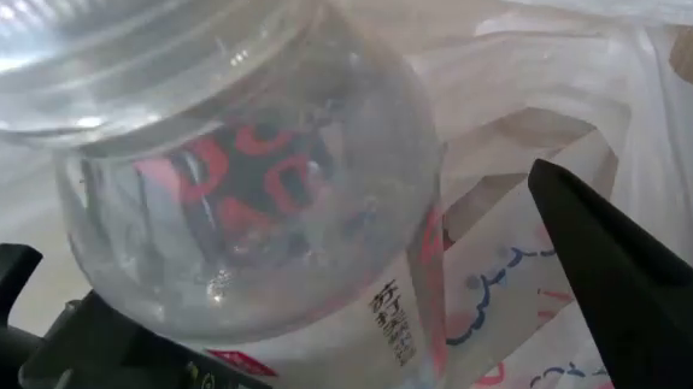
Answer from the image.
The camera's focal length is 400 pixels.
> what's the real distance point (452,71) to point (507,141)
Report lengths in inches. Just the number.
2.7
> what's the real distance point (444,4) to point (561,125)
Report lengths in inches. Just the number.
4.1
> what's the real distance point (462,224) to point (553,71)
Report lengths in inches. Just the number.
3.5
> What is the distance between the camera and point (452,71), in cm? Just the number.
18.9
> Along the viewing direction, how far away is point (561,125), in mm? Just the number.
220
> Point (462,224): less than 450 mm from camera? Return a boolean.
true
